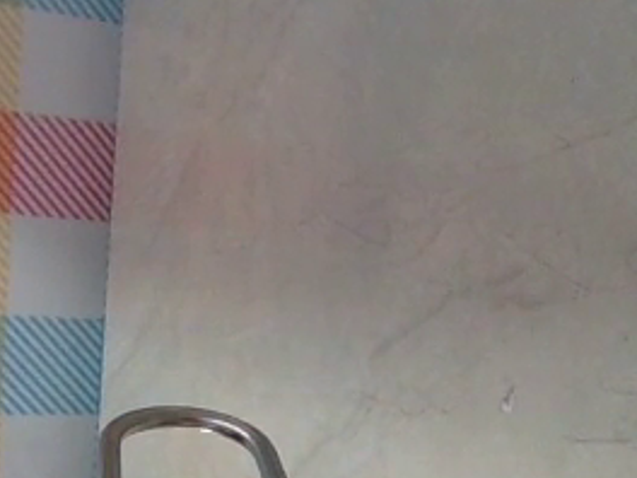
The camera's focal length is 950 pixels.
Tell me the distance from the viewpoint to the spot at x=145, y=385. approx. 691 mm
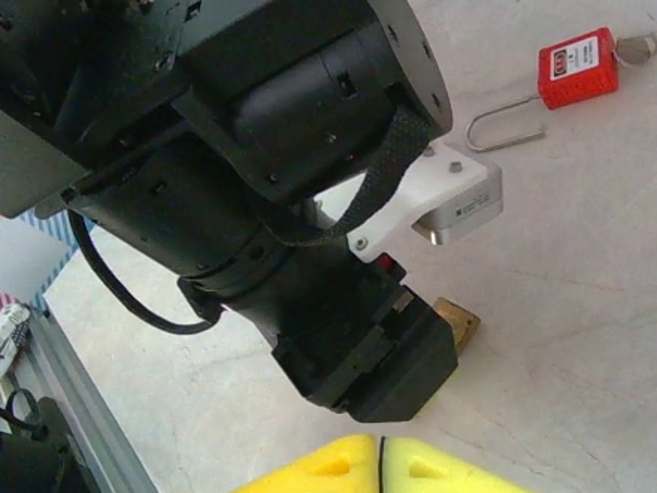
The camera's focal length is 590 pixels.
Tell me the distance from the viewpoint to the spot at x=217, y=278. approx. 219 mm
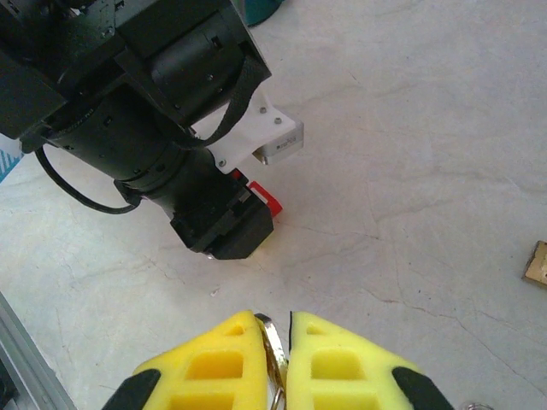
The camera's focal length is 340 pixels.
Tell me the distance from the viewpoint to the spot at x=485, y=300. approx. 238 mm
